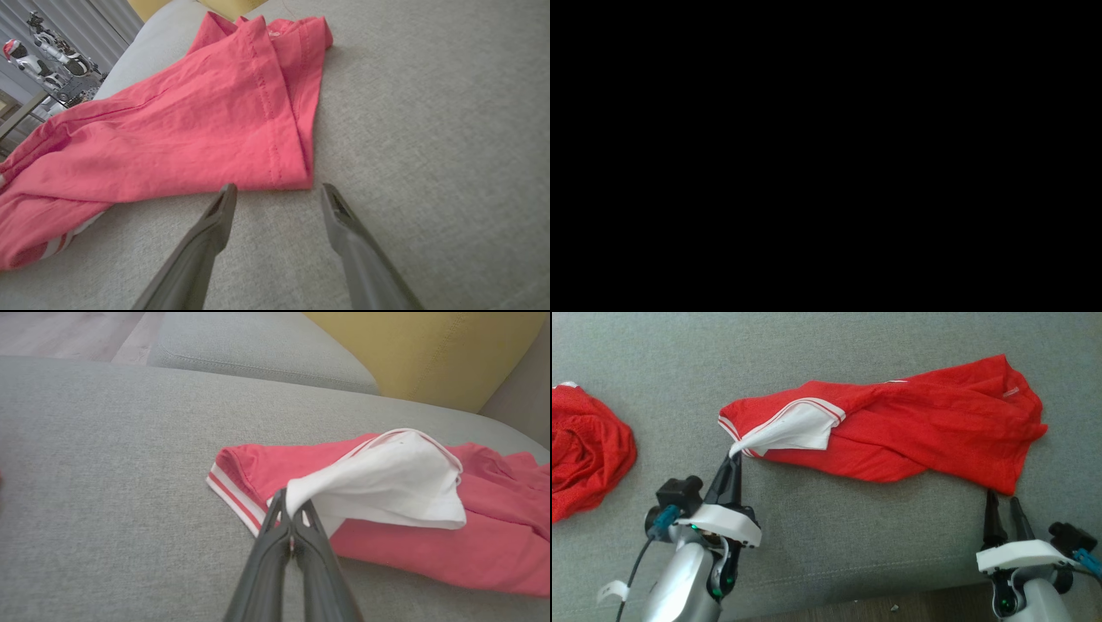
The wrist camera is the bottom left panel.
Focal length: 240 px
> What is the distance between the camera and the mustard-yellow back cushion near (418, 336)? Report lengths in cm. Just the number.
57
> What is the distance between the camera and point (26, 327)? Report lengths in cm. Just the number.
120
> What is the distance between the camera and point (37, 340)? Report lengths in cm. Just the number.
112
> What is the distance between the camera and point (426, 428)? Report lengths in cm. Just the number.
34
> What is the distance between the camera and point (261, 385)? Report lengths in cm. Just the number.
35
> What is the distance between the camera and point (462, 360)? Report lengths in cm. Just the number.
55
